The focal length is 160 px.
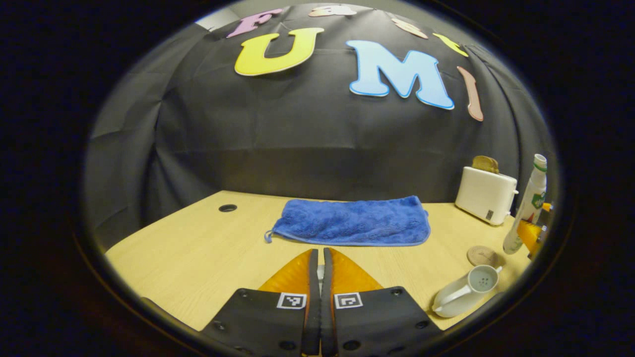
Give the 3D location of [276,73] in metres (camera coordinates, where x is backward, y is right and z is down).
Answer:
(-0.418, -0.159, -0.430)

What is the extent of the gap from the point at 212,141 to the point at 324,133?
438 mm

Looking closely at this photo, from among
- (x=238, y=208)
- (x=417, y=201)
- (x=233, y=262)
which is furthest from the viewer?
(x=238, y=208)

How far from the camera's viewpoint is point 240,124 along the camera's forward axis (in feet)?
1.590

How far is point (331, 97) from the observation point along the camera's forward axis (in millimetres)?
440

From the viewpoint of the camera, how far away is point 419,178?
1.596 ft

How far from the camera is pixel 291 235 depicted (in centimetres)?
30.1

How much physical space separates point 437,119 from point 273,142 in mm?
581

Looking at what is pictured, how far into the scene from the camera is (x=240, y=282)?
167 millimetres

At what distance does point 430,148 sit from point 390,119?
0.596ft

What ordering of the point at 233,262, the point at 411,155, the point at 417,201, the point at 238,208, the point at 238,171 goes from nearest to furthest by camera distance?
1. the point at 233,262
2. the point at 417,201
3. the point at 238,208
4. the point at 411,155
5. the point at 238,171

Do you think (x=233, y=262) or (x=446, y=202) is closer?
(x=233, y=262)

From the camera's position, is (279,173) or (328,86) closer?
(328,86)

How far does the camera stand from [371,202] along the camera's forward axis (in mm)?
462

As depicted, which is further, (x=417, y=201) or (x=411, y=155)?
(x=411, y=155)

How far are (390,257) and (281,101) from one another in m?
0.568

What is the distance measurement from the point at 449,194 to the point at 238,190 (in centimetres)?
83.7

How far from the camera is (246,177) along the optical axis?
21.71 inches

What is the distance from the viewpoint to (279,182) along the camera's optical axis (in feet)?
1.784

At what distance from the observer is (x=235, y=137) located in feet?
1.644

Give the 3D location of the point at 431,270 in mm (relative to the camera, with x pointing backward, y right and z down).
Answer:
(-188, 194, 177)

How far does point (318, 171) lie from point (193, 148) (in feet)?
1.795

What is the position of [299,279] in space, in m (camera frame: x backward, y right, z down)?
(-0.091, -0.015, 0.076)
